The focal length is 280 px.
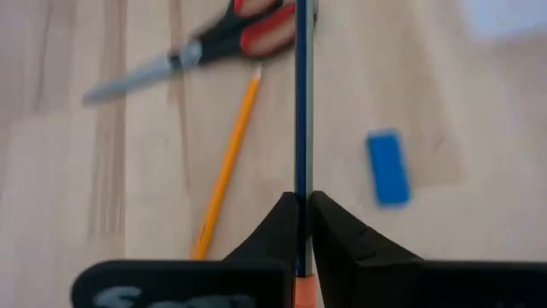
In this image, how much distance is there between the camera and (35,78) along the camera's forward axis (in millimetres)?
226

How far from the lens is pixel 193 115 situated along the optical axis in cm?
20.9

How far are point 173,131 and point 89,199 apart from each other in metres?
0.077

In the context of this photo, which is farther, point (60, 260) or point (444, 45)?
point (444, 45)

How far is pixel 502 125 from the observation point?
0.191 metres

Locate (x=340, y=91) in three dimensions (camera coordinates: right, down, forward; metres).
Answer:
(0.049, -0.047, 0.205)

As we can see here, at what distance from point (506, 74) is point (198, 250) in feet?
0.824

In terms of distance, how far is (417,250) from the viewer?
0.574 feet

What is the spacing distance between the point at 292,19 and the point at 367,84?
0.259 ft

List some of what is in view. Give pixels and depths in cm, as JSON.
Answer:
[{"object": "dark pencil", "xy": [301, 111], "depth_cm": 9.9}]

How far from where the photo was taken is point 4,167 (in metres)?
0.208

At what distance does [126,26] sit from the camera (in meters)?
0.233

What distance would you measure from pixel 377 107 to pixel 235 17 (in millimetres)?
129

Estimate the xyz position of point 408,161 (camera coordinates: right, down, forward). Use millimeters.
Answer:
(92, 4, 189)

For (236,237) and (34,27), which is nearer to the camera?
(236,237)

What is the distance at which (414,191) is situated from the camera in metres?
0.184

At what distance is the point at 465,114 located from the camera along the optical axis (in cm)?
19.5

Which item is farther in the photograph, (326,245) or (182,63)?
(182,63)
